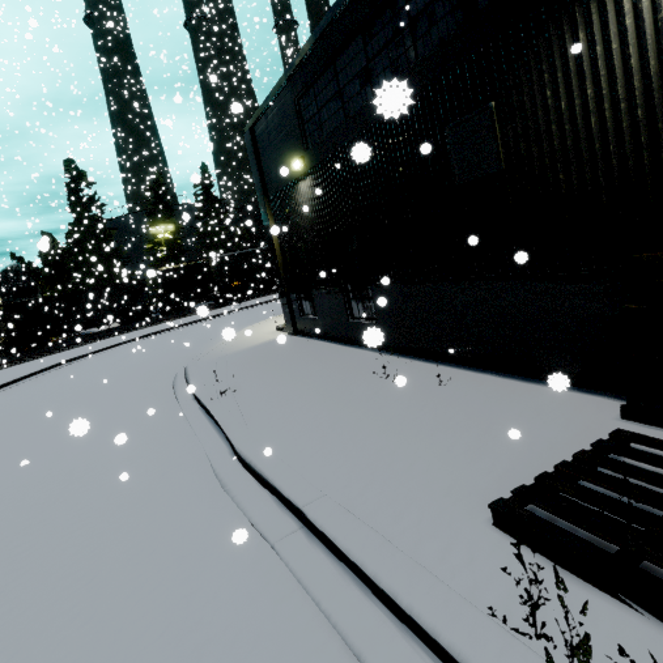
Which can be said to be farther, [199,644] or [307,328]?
[307,328]

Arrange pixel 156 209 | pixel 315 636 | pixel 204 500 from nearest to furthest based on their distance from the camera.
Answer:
pixel 315 636 < pixel 204 500 < pixel 156 209

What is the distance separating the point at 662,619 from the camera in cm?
287

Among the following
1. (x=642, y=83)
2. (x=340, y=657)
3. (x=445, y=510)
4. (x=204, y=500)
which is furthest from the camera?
(x=204, y=500)

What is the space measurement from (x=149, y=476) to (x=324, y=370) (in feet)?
14.8

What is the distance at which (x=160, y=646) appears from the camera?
12.0 feet

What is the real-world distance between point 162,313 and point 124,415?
3596 cm

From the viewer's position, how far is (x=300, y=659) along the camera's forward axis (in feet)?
10.9

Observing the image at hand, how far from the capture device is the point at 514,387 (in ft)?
22.7

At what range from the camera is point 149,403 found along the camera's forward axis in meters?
11.4

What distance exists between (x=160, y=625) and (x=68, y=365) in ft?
76.0

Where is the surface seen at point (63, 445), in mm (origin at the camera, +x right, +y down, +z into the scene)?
(-6085, 2551, 9330)

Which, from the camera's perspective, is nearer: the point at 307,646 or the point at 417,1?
the point at 307,646

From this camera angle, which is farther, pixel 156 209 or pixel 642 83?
pixel 156 209

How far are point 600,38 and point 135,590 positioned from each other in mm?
7978

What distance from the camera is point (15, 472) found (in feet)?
27.1

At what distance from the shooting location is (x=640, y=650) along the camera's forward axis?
2.72 meters

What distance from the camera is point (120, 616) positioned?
159 inches

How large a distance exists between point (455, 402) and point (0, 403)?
1740 centimetres

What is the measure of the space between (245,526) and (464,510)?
2524 mm

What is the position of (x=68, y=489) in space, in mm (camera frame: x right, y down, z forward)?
(-4446, 2647, 7012)

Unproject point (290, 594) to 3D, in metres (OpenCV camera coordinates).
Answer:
(-0.38, 2.36, 3.95)

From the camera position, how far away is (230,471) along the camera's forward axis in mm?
6369
